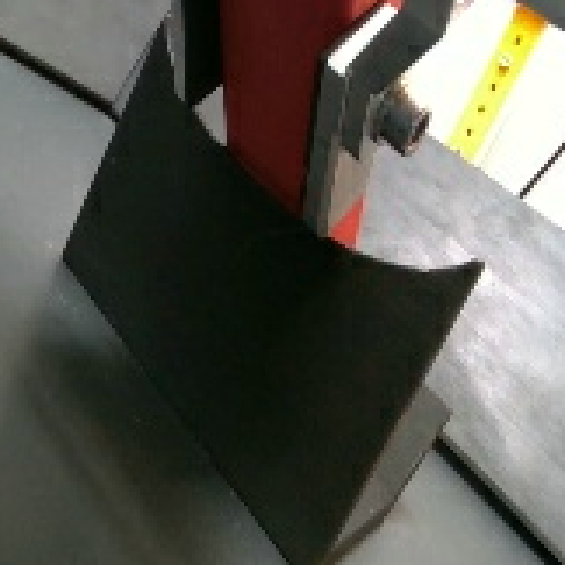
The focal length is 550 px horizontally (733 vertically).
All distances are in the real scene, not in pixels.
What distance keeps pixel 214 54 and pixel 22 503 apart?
0.095 m

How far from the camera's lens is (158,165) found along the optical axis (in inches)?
7.01

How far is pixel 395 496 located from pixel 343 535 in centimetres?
6.1

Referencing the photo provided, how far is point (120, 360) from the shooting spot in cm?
16.6

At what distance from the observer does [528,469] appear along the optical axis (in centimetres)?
34.5

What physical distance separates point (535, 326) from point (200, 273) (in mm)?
309

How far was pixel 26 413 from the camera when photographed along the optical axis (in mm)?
118

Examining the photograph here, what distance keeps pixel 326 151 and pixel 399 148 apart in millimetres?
15

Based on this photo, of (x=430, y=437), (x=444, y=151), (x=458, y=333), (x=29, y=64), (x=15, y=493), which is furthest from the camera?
(x=444, y=151)

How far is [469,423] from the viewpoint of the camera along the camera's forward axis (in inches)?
14.02

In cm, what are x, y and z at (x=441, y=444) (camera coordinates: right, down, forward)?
(9.8, 7.6, 35.7)

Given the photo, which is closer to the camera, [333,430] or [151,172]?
[333,430]

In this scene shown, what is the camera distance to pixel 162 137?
0.178 meters

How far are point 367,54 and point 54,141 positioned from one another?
0.250 metres

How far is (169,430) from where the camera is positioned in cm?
15.5

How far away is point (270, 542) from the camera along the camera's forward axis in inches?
5.85

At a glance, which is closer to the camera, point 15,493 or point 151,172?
point 15,493

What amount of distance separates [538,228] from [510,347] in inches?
4.05

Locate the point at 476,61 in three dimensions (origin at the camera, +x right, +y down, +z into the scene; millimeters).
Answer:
(204, -177, 590)

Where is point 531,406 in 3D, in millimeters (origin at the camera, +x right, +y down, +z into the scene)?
(158, 59, 367)

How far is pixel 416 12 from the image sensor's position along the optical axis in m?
0.096

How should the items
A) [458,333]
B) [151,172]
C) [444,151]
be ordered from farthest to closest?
[444,151] > [458,333] > [151,172]

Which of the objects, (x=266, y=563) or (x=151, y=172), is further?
(x=151, y=172)
